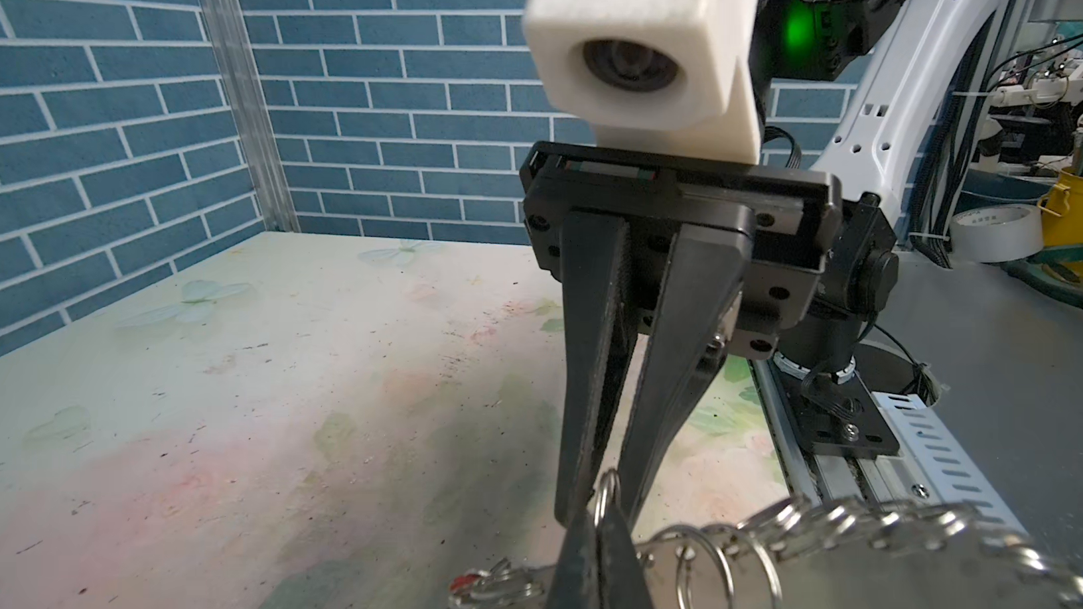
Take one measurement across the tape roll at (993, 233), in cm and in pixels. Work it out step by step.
Physical size ≈ 7.8 cm
Edge pixels: (993, 207), (999, 261)
Size in the image = √((999 - 993)² + (261 - 207)²) = 54 px
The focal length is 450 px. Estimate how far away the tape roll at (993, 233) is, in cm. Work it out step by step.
Depth = focal length × physical size / size in the image = 450 × 7.8 / 54 = 65.0 cm
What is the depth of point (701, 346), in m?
0.115
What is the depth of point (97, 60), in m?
0.510
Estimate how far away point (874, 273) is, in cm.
30.8
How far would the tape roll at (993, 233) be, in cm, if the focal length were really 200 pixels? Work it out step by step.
Depth = focal length × physical size / size in the image = 200 × 7.8 / 54 = 28.9 cm
